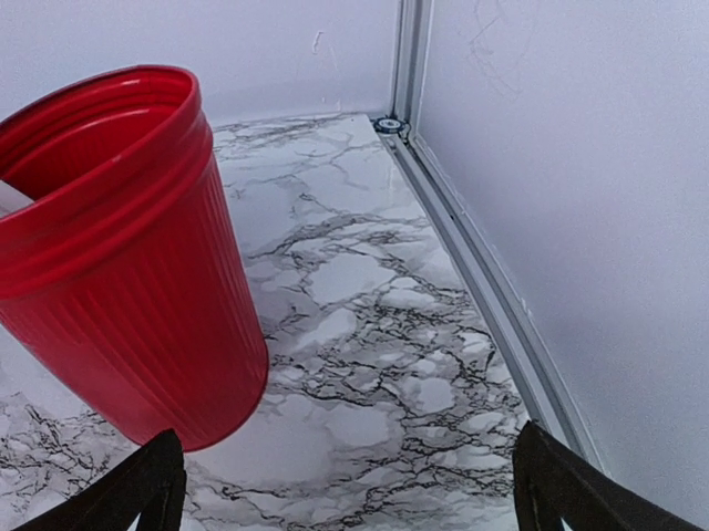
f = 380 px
Q: In terms of distance to the camera, which is greater: the spot at pixel column 45, row 305 or the spot at pixel column 106, row 19?
A: spot at pixel column 106, row 19
Q: Let me know the depth of the spot at pixel column 160, row 461. Measure in centimeters. No need to be exact. Just the number.
A: 8
Q: the depth at the spot at pixel column 319, row 63, in centimeters? No need to be exact. Just the number.
A: 42
Q: Between the spot at pixel column 160, row 461 and the spot at pixel column 319, row 63, how far is it, in centimeters? No need to be exact. Just the number.
A: 45
Q: Which is closer: the spot at pixel column 224, row 151, the spot at pixel column 592, row 35?
A: spot at pixel column 592, row 35
Q: For the log: distance between the spot at pixel column 106, row 19 and the spot at pixel column 245, row 114, in centimeters? No need to be exact. Just the number.
A: 22
Q: Depth of the spot at pixel column 245, row 114 from the viewer, in centimeters? No need to be exact. Just the number.
A: 45
